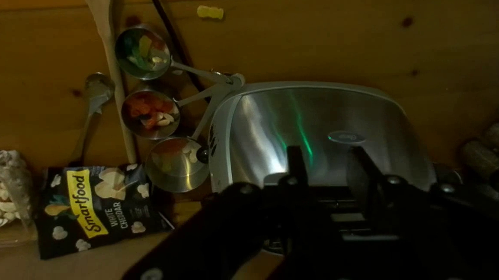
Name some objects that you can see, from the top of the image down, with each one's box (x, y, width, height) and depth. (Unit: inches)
1. yellow gummy candy: [197, 5, 27, 15]; 14.5 in
2. metal measuring cup: [115, 25, 118, 59]; 14.5 in
3. yellow gummy candy: [139, 35, 13, 23]; 14.6 in
4. metal spoon: [69, 72, 46, 94]; 15.1 in
5. metal measuring cup: [145, 74, 100, 118]; 18.3 in
6. metal measuring cup: [121, 81, 60, 59]; 16.3 in
7. silver toaster: [208, 82, 228, 110]; 13.3 in
8. black popcorn bag: [35, 164, 138, 95]; 16.8 in

